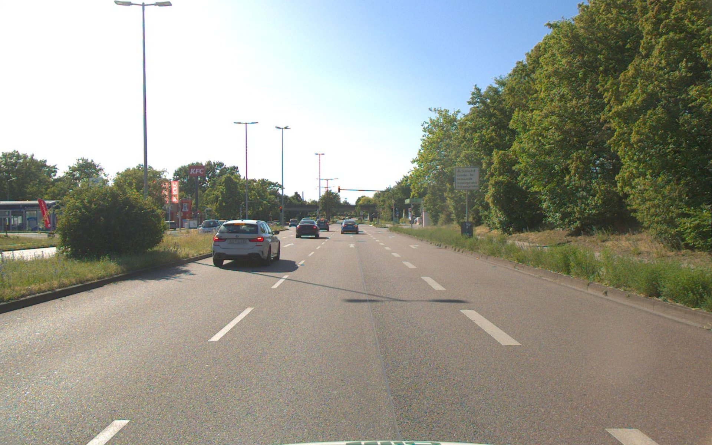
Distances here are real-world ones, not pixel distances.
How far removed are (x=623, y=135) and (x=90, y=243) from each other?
17.2 m

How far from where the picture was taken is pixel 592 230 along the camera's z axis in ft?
90.6

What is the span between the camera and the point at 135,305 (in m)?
10.2

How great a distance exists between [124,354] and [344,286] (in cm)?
722

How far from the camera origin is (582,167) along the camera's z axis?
931 inches

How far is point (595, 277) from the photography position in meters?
13.9

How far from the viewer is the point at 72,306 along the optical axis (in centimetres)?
1013

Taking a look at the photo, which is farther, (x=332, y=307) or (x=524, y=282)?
(x=524, y=282)

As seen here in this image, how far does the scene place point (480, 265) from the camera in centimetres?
2028

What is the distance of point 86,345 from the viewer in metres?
7.02

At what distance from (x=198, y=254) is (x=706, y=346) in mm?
18118

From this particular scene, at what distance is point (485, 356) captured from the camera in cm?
669

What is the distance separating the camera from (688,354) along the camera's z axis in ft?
22.9

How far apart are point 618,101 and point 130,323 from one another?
58.8 feet

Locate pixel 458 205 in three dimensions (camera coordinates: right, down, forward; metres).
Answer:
(9.09, -1.17, 56.47)

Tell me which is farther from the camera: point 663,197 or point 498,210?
point 498,210

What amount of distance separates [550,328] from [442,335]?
5.86 ft

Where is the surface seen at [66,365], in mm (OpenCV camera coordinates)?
(-3049, 1442, 6182)

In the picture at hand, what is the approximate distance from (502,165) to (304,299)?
95.5 feet

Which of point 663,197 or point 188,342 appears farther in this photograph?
point 663,197

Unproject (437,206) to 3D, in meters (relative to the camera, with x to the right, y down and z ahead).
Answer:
(9.12, -1.43, 72.56)

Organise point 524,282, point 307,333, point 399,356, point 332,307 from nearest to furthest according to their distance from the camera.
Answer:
point 399,356
point 307,333
point 332,307
point 524,282

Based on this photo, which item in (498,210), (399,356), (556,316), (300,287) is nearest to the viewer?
(399,356)
